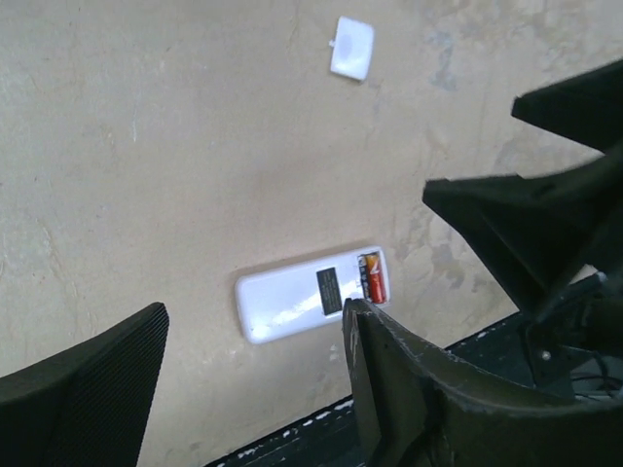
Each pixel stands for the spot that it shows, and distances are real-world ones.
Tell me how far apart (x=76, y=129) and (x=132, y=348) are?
0.233 metres

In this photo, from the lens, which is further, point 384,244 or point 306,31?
point 384,244

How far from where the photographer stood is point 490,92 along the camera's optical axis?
16.79 inches

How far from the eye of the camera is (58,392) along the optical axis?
7.1cm

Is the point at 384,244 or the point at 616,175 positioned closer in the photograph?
the point at 616,175

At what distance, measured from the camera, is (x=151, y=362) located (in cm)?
12.2

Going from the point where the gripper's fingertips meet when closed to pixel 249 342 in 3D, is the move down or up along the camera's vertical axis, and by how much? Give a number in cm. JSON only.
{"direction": "down", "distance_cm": 6.2}

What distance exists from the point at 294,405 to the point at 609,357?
361mm

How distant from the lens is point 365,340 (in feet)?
0.422

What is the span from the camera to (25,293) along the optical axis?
26.9 centimetres

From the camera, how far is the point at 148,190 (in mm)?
300

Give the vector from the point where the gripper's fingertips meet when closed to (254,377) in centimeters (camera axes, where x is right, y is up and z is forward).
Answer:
(-2.8, -9.1, 18.8)

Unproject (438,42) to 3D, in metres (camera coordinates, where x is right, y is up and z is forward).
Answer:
(0.118, 0.179, 0.400)

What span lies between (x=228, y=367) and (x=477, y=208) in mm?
225

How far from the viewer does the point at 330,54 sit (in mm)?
357

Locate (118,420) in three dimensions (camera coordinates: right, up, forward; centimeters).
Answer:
(-4.7, -4.5, 9.7)

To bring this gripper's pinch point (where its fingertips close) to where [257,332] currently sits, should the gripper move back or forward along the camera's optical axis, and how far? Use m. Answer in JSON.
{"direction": "forward", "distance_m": 0.170}

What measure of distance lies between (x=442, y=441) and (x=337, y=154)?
12.10 inches

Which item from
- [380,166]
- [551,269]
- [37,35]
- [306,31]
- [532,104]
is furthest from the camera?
[380,166]

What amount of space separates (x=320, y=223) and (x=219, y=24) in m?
0.176

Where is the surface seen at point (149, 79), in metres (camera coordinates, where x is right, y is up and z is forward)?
(-0.119, 0.113, 0.299)

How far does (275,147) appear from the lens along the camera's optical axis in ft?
1.111

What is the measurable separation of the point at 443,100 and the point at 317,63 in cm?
13.1

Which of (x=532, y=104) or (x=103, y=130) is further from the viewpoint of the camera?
(x=103, y=130)

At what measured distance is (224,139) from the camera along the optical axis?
1.056 ft

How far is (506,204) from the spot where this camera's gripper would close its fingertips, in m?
0.113

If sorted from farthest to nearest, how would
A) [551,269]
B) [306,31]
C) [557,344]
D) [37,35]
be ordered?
[557,344] > [306,31] > [37,35] > [551,269]
